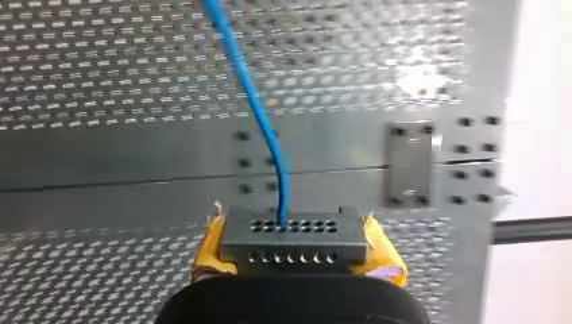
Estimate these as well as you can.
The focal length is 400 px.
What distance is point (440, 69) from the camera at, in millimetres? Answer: 429mm
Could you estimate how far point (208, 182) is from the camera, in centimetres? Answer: 45.9cm
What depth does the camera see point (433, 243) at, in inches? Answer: 19.1in
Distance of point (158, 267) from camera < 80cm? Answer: Yes
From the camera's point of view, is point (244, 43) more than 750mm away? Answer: No
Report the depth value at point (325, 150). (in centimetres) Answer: 45.1cm
